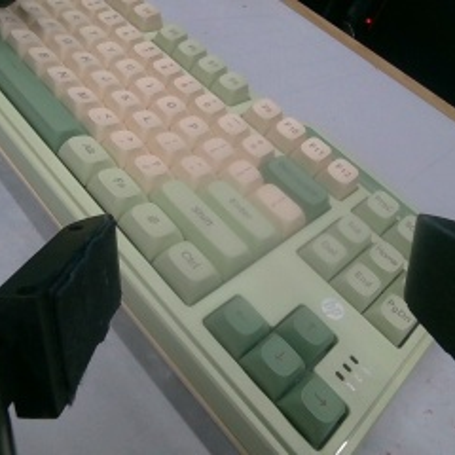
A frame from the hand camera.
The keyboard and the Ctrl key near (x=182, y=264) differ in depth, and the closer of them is the Ctrl key.
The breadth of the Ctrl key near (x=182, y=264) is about 2.2 cm.
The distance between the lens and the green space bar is 18.5 cm.
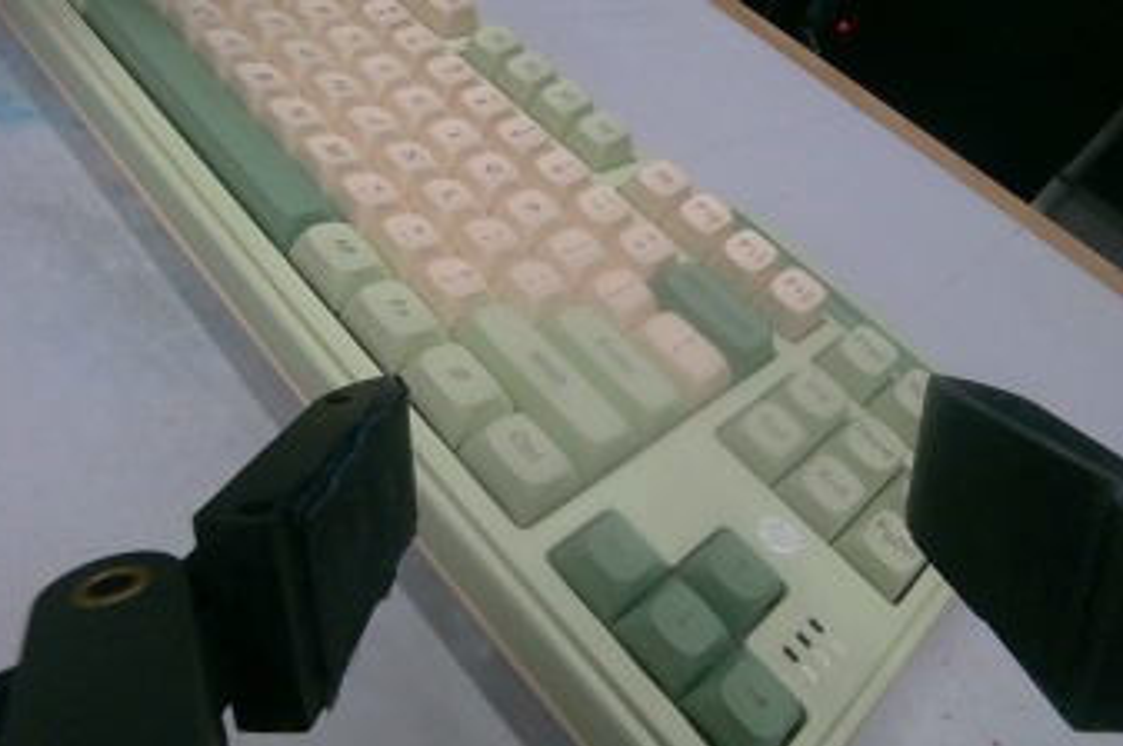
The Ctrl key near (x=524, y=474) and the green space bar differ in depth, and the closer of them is the Ctrl key.
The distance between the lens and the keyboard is 19.5 cm.
